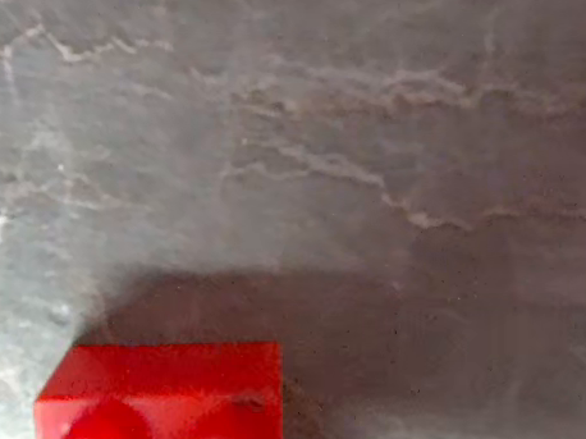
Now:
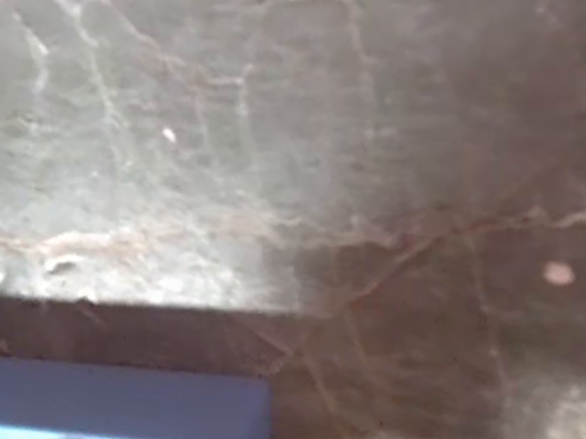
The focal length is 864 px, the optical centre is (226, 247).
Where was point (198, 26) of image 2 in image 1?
out of view
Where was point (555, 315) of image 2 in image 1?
out of view
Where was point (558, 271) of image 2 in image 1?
out of view
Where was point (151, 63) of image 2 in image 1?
out of view
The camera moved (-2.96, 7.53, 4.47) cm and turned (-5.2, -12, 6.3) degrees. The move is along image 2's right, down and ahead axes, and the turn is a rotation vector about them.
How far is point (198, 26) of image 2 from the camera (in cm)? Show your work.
Same point in image 1: out of view, so can't triangulate
Estimated depth ≈ 11.2 cm
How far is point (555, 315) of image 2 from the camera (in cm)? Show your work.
Same point in image 1: out of view, so can't triangulate
Estimated depth ≈ 11.3 cm
